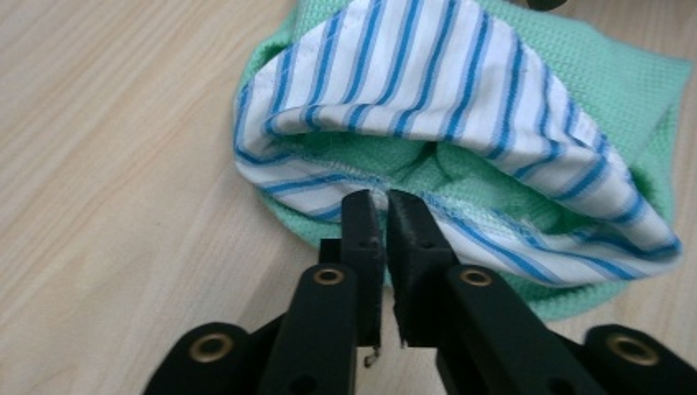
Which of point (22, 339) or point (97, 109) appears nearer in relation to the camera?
point (22, 339)

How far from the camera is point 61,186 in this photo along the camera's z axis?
14.0cm

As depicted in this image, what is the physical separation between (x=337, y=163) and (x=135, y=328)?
90 mm

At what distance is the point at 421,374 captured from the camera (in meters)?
0.12

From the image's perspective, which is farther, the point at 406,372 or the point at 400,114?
the point at 406,372

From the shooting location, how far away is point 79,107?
15.3 centimetres

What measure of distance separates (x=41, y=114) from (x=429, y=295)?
0.17m

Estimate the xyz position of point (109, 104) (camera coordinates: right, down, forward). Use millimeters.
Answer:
(-104, -41, 154)

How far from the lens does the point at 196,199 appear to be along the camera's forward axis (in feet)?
0.46

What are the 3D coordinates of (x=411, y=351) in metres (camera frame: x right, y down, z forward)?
(0.022, 0.053, 0.123)

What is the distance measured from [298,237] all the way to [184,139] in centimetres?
6.5

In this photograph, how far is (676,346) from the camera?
12.7 cm

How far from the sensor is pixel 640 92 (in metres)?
0.13

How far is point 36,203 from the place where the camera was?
0.450ft

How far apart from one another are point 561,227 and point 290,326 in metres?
0.10

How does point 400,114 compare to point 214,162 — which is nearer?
point 400,114

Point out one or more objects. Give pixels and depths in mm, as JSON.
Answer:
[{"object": "striped cloth", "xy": [428, 91], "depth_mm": 104}]

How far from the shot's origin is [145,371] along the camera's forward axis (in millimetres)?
118
